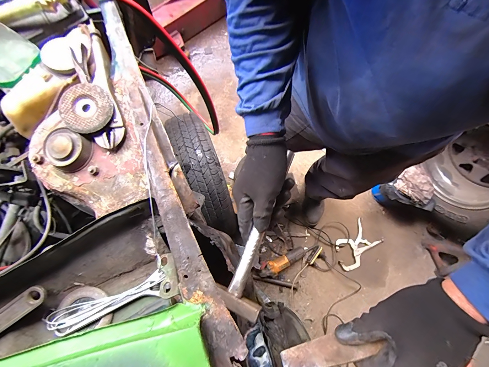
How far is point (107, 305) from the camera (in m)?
0.362
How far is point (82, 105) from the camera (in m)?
0.369
